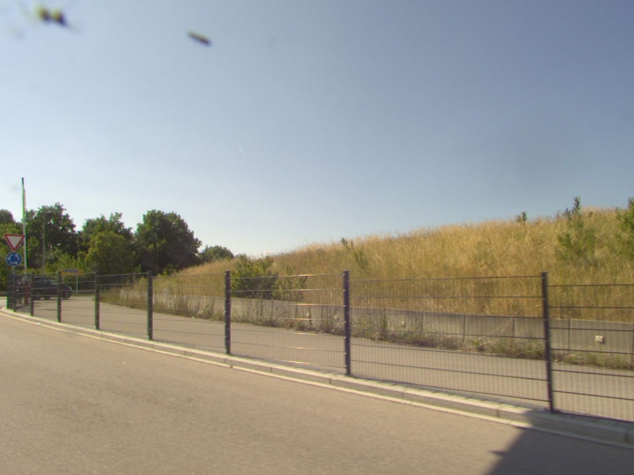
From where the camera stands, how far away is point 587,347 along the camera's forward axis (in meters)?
8.67

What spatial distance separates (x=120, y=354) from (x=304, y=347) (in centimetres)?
344

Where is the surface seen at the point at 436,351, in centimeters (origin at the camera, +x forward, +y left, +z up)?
(986, -244, -223)

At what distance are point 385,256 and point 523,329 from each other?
1121 centimetres

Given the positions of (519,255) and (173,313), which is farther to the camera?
(173,313)

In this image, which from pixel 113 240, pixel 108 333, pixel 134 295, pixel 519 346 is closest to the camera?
pixel 519 346

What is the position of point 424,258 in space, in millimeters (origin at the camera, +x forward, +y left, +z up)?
(17801, -3926, -749)

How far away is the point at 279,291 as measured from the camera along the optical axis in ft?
64.3

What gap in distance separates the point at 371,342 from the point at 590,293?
20.0 feet

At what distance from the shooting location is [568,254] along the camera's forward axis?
15183mm

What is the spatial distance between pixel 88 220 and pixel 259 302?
73383 millimetres

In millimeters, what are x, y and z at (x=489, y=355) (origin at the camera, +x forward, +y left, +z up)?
(9276, -3299, -2178)

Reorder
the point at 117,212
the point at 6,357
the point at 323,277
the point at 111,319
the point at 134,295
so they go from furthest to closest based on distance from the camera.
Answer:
the point at 117,212 > the point at 134,295 > the point at 323,277 > the point at 111,319 > the point at 6,357

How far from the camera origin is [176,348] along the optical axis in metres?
8.71

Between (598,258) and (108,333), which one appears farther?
(598,258)

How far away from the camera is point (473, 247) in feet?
59.0

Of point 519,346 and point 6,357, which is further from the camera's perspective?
point 519,346

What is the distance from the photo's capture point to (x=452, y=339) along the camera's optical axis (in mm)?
10254

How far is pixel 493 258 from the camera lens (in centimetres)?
1670

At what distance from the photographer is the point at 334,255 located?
80.6 feet

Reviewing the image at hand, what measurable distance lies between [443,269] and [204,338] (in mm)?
9113

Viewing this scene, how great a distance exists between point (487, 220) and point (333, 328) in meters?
13.0

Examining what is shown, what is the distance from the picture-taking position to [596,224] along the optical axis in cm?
1801
